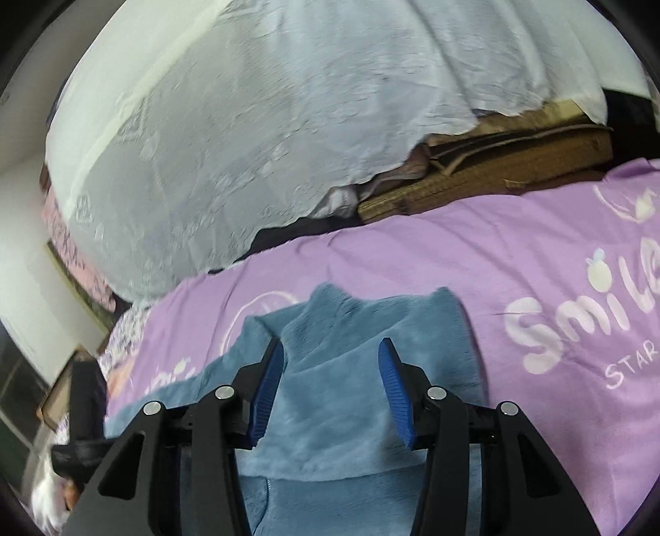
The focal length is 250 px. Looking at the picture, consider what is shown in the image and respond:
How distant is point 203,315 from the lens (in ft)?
1.547

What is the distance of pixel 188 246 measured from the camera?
2.207 ft

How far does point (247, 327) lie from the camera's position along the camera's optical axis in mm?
329

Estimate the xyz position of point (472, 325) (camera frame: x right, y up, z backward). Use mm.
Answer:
(123, -40, -198)

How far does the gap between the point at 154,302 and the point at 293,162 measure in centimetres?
78.3

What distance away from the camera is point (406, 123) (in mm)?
386

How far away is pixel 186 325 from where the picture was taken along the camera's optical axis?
1.559 feet

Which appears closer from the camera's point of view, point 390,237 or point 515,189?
point 390,237

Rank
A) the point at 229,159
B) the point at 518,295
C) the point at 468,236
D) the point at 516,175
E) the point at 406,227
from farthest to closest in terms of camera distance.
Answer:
the point at 229,159, the point at 516,175, the point at 406,227, the point at 468,236, the point at 518,295

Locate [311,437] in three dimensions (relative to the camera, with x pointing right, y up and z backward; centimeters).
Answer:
(-1.6, -12.1, -17.0)

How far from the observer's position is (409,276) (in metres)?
0.273

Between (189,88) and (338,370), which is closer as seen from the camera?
(338,370)

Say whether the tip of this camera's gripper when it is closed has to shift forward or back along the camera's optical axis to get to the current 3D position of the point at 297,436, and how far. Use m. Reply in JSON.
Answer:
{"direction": "forward", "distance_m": 0.045}

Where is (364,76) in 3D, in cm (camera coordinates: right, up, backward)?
(5.7, 36.8, -34.7)

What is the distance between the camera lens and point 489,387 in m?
0.153

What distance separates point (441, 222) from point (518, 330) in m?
0.181

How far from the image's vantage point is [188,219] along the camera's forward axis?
0.618 m

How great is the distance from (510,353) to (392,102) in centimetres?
43.2

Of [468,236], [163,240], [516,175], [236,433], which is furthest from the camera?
[163,240]

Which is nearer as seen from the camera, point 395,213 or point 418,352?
point 418,352

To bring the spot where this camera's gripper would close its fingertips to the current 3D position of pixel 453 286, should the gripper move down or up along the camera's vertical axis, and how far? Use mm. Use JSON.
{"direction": "up", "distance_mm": 31}

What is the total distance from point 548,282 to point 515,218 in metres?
0.101

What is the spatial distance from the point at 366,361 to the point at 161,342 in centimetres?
54.2

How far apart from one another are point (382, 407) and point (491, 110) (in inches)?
19.68

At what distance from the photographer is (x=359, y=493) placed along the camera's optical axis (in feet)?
0.421

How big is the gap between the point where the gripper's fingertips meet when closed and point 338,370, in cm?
9.4

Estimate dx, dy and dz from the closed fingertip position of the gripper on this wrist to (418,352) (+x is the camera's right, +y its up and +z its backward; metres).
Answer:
(0.071, -0.024, -0.071)
